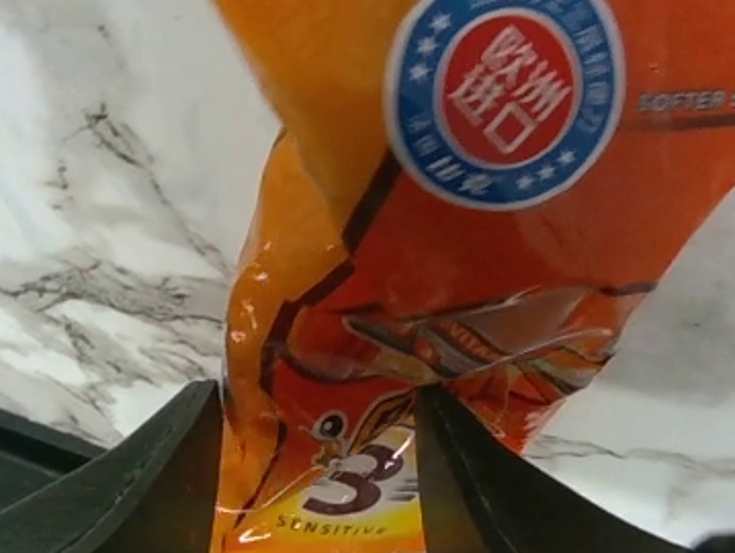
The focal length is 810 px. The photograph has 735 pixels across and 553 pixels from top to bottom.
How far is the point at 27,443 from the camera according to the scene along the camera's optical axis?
10.17 inches

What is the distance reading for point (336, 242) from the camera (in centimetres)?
10.4

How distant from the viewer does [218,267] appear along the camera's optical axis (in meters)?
0.160

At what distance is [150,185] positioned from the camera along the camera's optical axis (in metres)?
0.149

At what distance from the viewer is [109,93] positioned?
13.6 centimetres

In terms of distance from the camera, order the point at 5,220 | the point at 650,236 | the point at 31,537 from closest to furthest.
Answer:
the point at 31,537, the point at 650,236, the point at 5,220

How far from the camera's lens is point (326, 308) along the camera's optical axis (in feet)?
0.365

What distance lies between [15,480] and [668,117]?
26.5 centimetres

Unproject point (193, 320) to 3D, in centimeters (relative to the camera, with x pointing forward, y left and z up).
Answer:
(17.6, 3.8, -1.0)

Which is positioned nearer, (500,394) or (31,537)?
(31,537)

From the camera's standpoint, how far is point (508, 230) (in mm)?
96

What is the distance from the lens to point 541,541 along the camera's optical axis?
0.249 feet

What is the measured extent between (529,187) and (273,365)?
0.161ft

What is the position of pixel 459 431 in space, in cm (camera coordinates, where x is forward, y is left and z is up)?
(11.2, -1.3, -2.2)

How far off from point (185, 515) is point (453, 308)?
0.044 metres

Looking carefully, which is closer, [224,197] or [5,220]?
[224,197]

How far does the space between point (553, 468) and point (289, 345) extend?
8.3cm

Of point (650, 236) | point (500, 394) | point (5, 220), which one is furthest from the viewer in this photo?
point (5, 220)

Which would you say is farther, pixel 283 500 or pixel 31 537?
pixel 283 500

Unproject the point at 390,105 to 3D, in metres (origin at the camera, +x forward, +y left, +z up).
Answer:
(0.083, -0.002, 0.018)

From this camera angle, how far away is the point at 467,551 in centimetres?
7.3

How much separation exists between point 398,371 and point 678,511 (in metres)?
0.086
